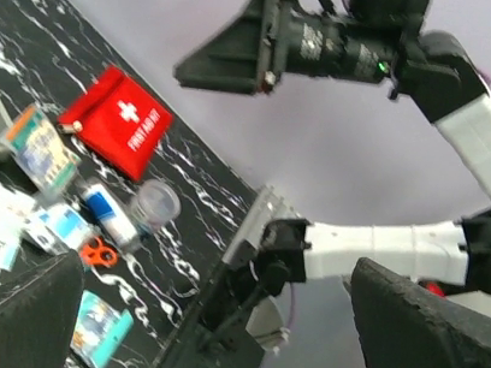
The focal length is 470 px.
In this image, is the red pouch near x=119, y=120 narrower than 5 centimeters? no
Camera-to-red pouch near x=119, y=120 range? about 71 centimeters
